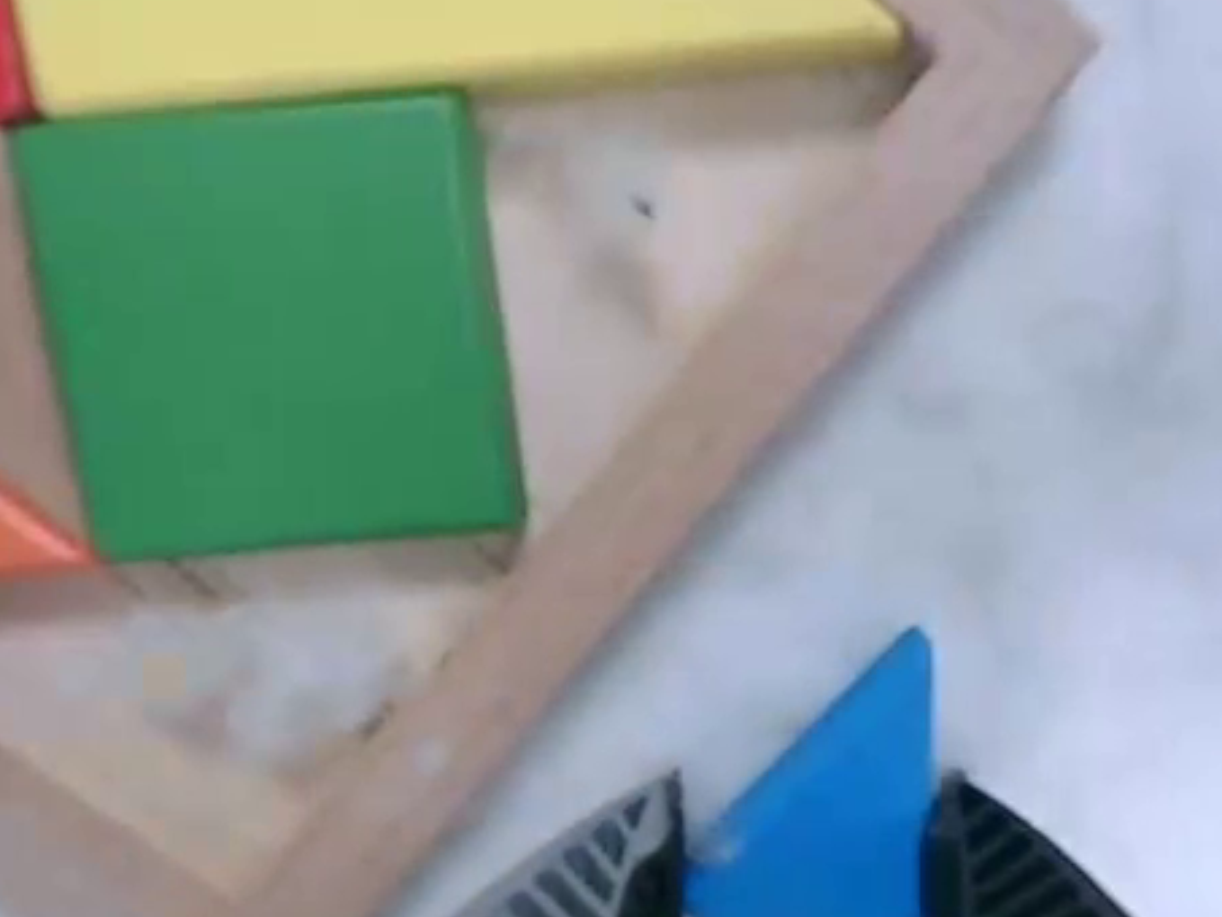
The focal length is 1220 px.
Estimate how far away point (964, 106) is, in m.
0.097
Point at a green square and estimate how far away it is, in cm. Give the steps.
Pixel: (271, 314)
Edge pixels: (53, 345), (496, 305)
Size in the image = √((496 - 53)² + (345 - 305)²) = 445 px
Real size ≈ 3.5 cm
Depth = focal length × real size / size in the image = 1220 × 3.5 / 445 = 9.6 cm
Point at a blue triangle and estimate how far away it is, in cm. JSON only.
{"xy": [805, 875], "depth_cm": 10.5}
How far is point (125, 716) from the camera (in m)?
0.114
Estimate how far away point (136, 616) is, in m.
0.111
